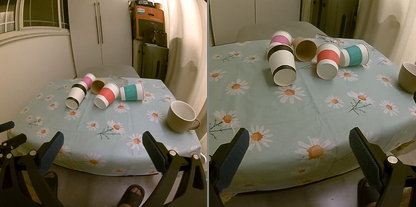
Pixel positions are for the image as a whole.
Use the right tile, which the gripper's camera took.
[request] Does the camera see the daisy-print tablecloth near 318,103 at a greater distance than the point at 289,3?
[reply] No
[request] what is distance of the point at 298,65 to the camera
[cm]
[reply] 42.0
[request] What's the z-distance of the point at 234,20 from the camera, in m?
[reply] 1.207
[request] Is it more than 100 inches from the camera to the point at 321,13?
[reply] No
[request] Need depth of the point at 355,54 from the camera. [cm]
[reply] 41.5
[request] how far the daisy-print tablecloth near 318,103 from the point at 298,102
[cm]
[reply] 4.3
